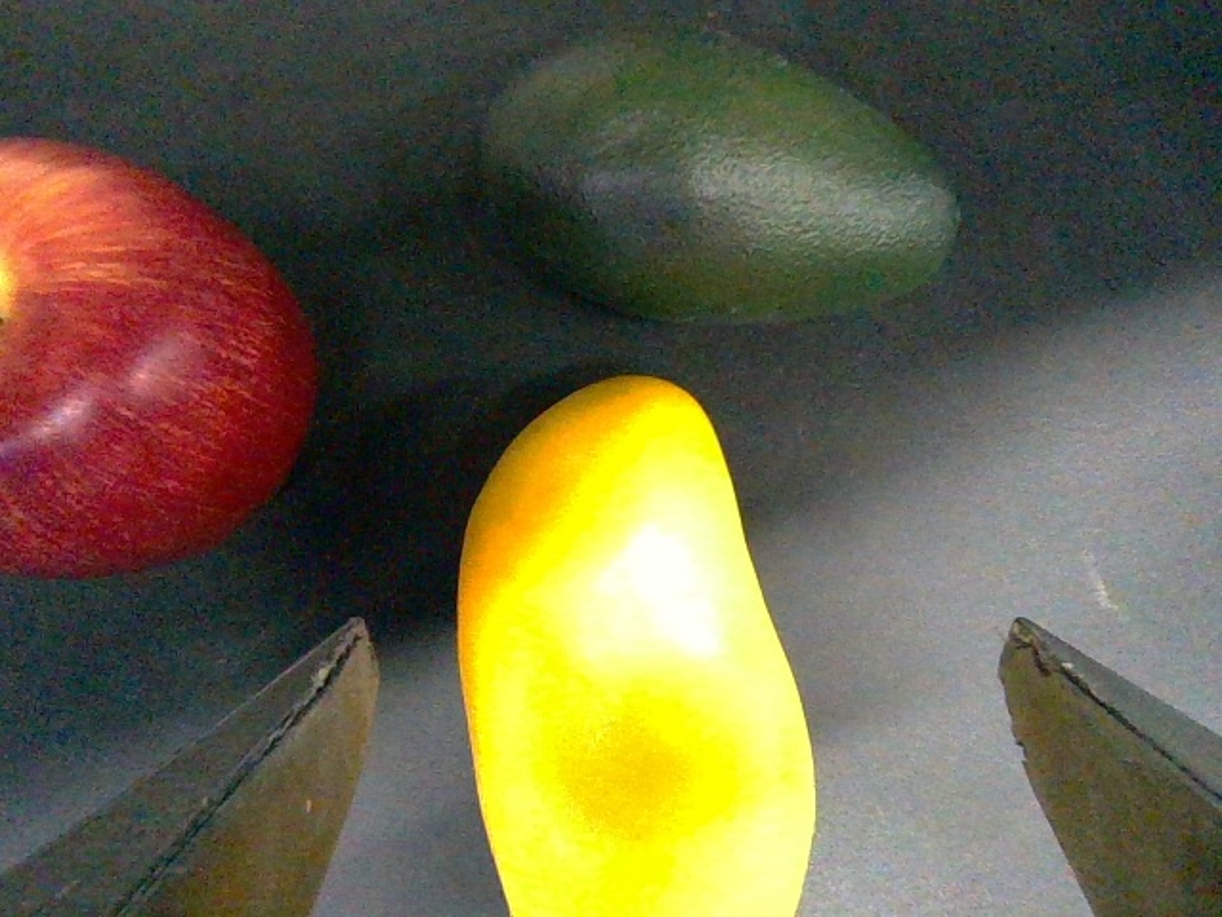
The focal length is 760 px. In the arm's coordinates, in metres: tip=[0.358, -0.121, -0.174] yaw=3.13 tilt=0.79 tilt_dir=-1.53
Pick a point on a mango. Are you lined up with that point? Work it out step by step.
Mango: pixel (631, 669)
Going straight down, the gripper lands at: (665, 644)
Error right in the picture ~ -0.006 m
Error up in the picture ~ -0.004 m
Picture right, in the arm's axes = (cos(yaw), sin(yaw)) = (cos(3.13), sin(3.13)) = (-1.000, 0.012)
Picture up, in the arm's axes = (-sin(yaw), cos(yaw)) = (-0.012, -1.000)
Move = error right * picture right + error up * picture up = -0.006 * (-1.000, 0.012) + (-0.004) * (-0.012, -1.000) = (0.006, 0.004) m
New position = tip + move = (0.358, -0.121) + (0.006, 0.004) = (0.364, -0.117) m
Length of the move = sqrt(0.006**2 + 0.004**2) = 0.007 m
Lined up (within 0.02 m)? 0.007 < 0.02, so yes
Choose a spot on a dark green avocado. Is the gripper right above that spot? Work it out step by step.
Dark green avocado: pixel (726, 172)
Going straight down, the gripper lands at: (665, 644)
Error right in the picture ~ 0.010 m
Error up in the picture ~ 0.082 m
Picture right, in the arm's axes = (cos(yaw), sin(yaw)) = (cos(3.13), sin(3.13)) = (-1.000, 0.012)
Picture up, in the arm's axes = (-sin(yaw), cos(yaw)) = (-0.012, -1.000)
Move = error right * picture right + error up * picture up = 0.010 * (-1.000, 0.012) + 0.082 * (-0.012, -1.000) = (-0.011, -0.082) m
New position = tip + move = (0.358, -0.121) + (-0.011, -0.082) = (0.347, -0.203) m
Length of the move = sqrt((-0.011)**2 + (-0.082)**2) = 0.083 m
Lined up (within 0.02 m)? 0.083 >= 0.02, so no
